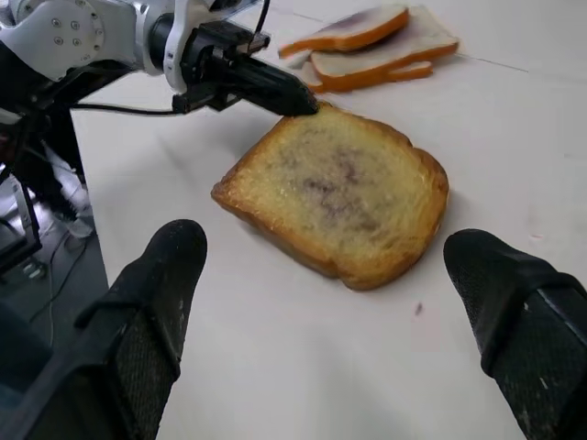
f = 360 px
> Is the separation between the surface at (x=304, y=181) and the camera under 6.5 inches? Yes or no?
no
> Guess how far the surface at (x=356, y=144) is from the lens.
about 10 inches
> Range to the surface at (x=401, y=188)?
about 9 inches
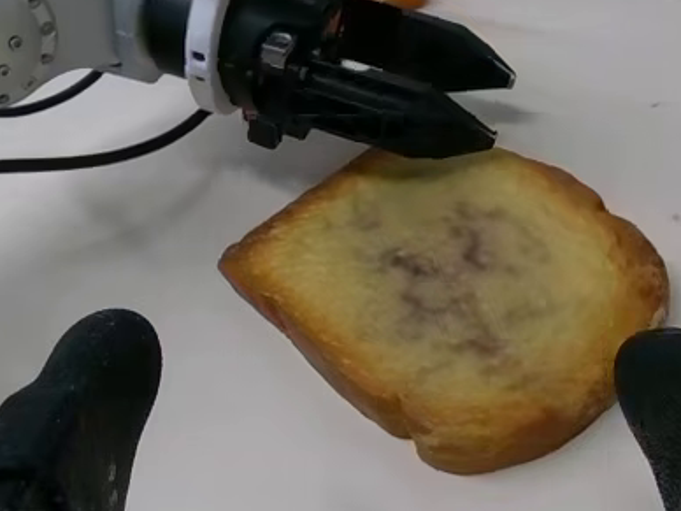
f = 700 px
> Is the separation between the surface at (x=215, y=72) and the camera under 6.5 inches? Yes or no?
no
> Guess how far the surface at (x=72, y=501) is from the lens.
about 3 inches
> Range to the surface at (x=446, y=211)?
about 10 inches
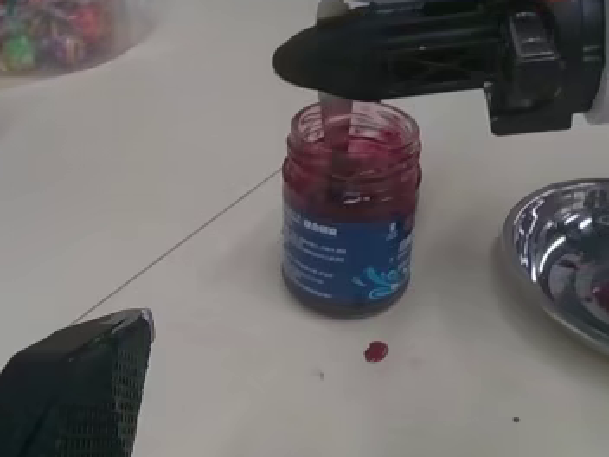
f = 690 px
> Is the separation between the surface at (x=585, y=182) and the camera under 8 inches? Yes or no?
no
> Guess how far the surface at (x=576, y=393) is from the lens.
about 10 inches
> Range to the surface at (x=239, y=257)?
about 13 inches
